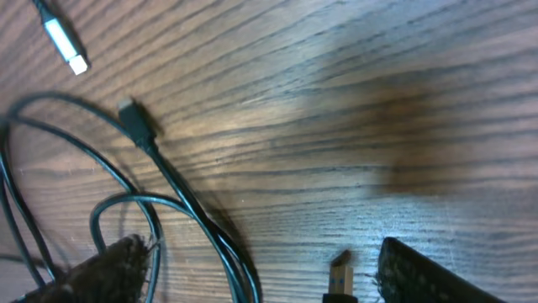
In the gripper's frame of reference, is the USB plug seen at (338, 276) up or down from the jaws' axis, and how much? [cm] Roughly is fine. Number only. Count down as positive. 4
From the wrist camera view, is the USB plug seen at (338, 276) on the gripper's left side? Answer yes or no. No.
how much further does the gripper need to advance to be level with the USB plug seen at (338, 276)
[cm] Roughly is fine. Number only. 2
